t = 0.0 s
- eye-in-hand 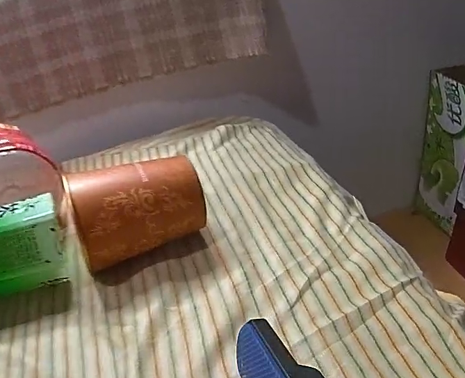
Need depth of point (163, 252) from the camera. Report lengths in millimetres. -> 288 mm
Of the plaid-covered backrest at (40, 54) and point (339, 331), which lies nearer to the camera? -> point (339, 331)
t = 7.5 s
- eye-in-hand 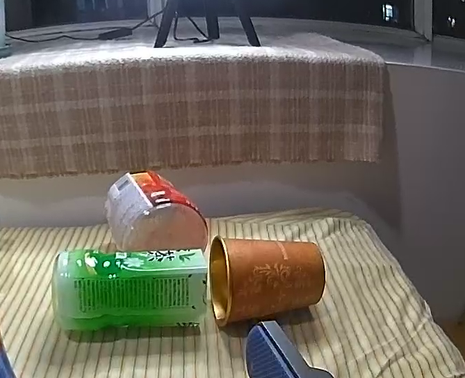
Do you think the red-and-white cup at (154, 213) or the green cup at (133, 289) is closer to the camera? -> the green cup
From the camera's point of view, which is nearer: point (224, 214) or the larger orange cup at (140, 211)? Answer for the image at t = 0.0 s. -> the larger orange cup at (140, 211)
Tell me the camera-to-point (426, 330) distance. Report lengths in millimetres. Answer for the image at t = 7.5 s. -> 339 mm
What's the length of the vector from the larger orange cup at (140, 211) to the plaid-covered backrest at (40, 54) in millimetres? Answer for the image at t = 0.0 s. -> 227 mm
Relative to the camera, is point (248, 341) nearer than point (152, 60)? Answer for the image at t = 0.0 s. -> yes
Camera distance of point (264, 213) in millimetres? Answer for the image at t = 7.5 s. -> 505 mm
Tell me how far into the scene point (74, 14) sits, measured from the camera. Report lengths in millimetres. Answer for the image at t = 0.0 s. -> 369 mm
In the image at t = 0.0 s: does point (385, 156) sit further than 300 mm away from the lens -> yes
